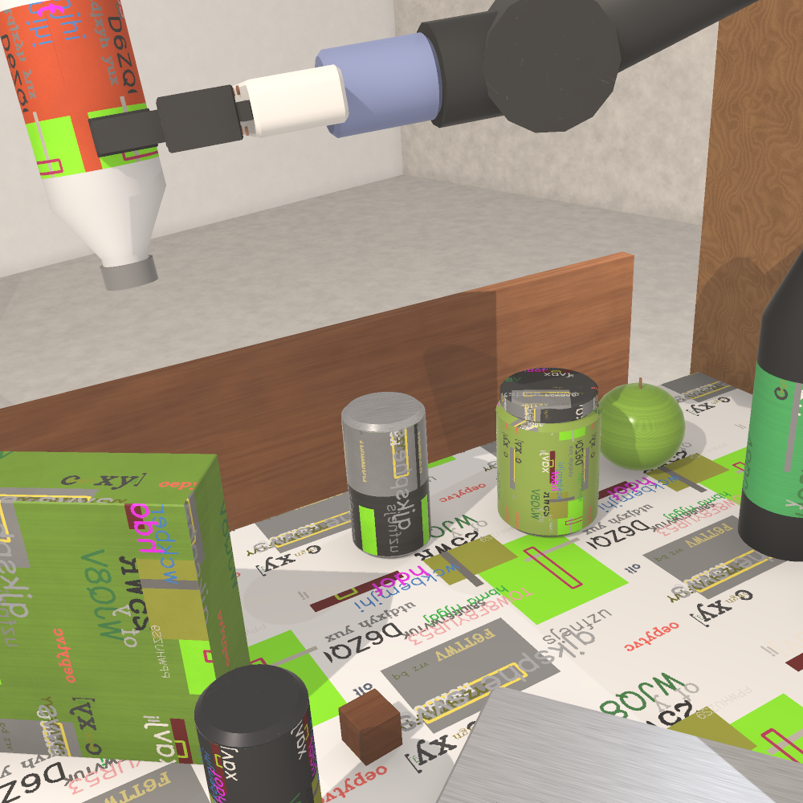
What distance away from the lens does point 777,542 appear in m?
0.727

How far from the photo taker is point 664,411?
0.827 metres

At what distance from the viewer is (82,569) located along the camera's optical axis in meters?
0.521

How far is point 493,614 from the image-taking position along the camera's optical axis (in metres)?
0.691

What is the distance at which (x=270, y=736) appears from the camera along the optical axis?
1.371 ft

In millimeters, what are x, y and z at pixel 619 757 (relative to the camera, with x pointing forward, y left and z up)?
(548, -127, -207)

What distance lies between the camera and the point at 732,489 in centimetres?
82.8

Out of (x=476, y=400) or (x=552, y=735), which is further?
(x=476, y=400)

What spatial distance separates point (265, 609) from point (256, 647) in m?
0.044

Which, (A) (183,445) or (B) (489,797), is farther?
(A) (183,445)

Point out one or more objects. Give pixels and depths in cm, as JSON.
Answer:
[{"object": "bottle", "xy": [58, 100], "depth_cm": 47.7}, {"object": "cube", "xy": [370, 726], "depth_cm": 56.1}]

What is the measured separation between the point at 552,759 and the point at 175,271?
3344mm

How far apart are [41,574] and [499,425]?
373mm

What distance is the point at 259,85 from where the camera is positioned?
0.467 meters

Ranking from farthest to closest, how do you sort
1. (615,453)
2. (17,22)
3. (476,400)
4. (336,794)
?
1. (476,400)
2. (615,453)
3. (336,794)
4. (17,22)

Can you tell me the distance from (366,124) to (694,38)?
3.478 m

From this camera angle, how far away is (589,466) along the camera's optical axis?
753mm

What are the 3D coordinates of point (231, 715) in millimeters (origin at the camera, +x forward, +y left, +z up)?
(428, 77, -142)
